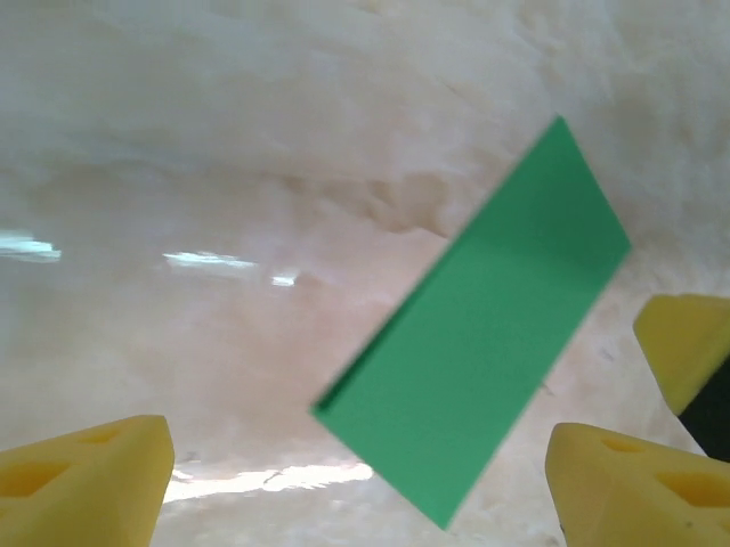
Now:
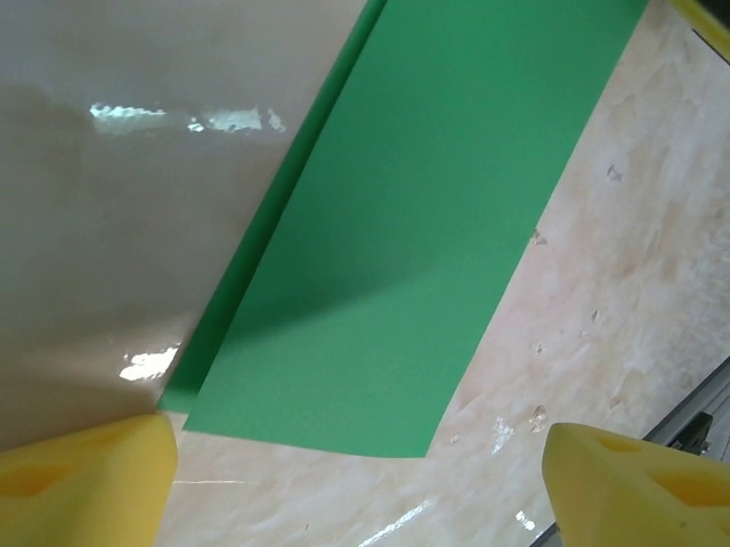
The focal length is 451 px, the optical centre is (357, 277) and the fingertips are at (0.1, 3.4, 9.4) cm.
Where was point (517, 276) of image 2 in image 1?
[530, 415]
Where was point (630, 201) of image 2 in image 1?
[624, 379]
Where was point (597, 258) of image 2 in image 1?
[599, 418]
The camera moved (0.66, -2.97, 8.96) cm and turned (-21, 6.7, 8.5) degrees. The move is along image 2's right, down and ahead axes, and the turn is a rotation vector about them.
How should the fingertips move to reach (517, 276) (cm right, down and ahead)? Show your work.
In image 1: (530, 415)
Lens distortion: small
With the camera's turn undone = (530, 415) rotated by (21, -6.7, -8.5) degrees = (472, 223)
Disparity in y = 223 - 276 = -53 px
Pixels from centre = 223 - 277 = -54 px
Depth = (focal length * move down - pixels from centre * move ahead) / disparity = (451 * (-2.97) - (-54) * 8.96) / (-53) = (-1339.47 - (-483.84)) / (-53) = -855.63 / (-53) = 16.1 cm
Right of the camera = (x - centre x) * depth / focal length = (517 - 357) * 16.1 / 451 = 5.7 cm
Down from the camera = (y - centre y) * depth / focal length = (276 - 277) * 16.1 / 451 = 0.0 cm
From the fingertips = (right, down, depth) - fingertips = (5.7, 0.0, 16.1) - (0.1, 3.4, 9.4) = (5.6, -3.4, 6.7) cm
Between the fingers? no
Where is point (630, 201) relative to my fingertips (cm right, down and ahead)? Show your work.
In image 1: (624, 379)
Lens distortion: small
With the camera's turn undone = (624, 379) rotated by (21, -6.7, -8.5) degrees = (556, 176)
Disparity in x = 556 - 630 = -74 px
Pixels from centre = 556 - 357 = 199 px
Depth = (focal length * move right - pixels from centre * move ahead) / disparity = (451 * 0.66 - 199 * 8.96) / (-74) = (297.66 - 1783.04) / (-74) = -1485.38 / (-74) = 20.1 cm
Right of the camera ≈ 12.4 cm
Down from the camera ≈ -3.4 cm
From the fingertips = (right, down, depth) - fingertips = (12.4, -3.4, 20.1) - (0.1, 3.4, 9.4) = (12.3, -6.8, 10.7) cm
Between the fingers? no
